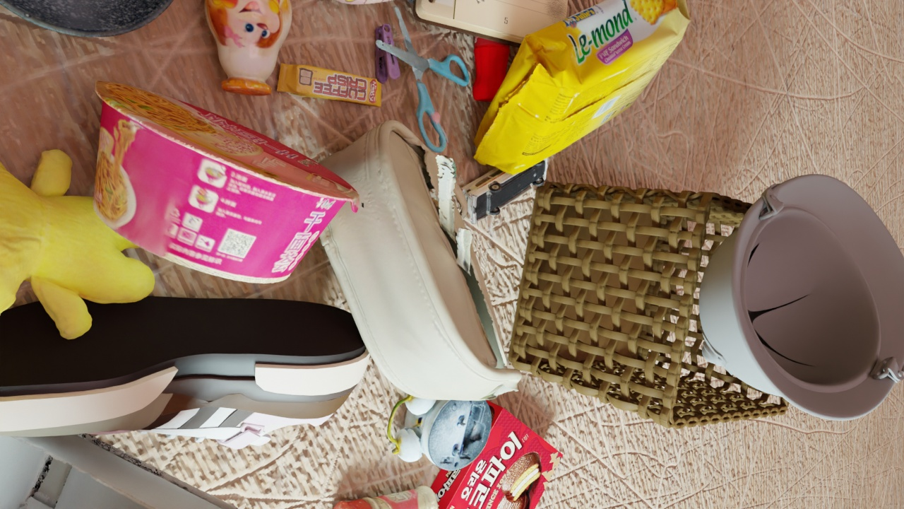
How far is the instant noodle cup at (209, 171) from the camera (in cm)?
44.7
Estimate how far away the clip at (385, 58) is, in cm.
58.6
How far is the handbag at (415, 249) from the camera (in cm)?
55.0
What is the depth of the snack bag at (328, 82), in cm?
56.1
